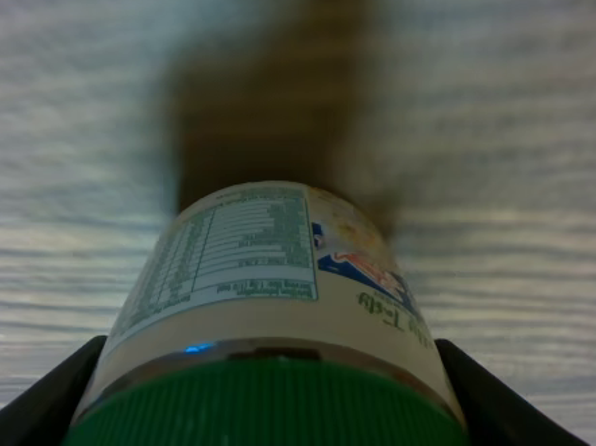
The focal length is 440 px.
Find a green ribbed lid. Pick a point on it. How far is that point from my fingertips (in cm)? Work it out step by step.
Where the fingertips would meet: pixel (283, 362), depth ~ 9.5 cm
Green ribbed lid: pixel (259, 400), depth ~ 5.4 cm
Ahead = object depth - fingertip depth = 5.4 - 9.5 = -4.1 cm
Right of the fingertips ~ -0.3 cm
Down from the fingertips ~ -1.0 cm
Total distance = sqrt(ahead**2 + right**2 + down**2) = sqrt((-4.1)**2 + (-0.3)**2 + (-1.0)**2) = 4.2 cm
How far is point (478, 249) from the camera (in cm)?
12.8
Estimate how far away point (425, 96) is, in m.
0.105
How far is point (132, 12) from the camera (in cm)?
9.7
